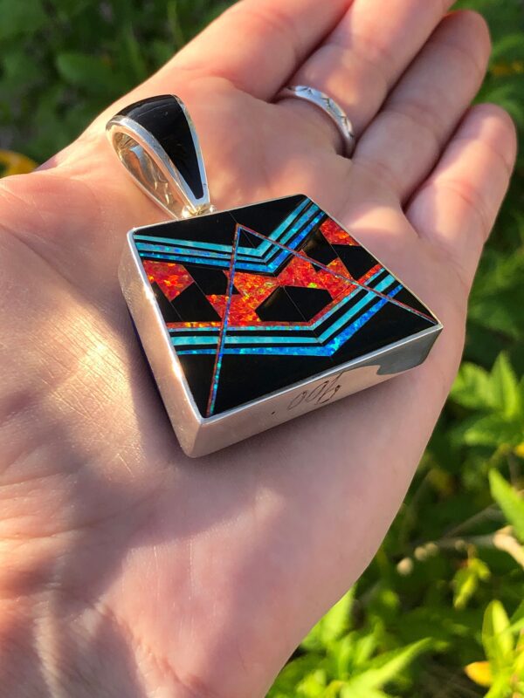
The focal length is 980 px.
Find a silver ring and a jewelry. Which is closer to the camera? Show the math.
Silver ring: pixel (325, 108), depth: about 18.9 cm
Jewelry: pixel (251, 294), depth: about 13.9 cm
Depths: 13.9 < 18.9
Closer to the camera: jewelry
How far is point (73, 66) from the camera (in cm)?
21.3
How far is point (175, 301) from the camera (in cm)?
13.4
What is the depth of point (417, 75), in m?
0.201
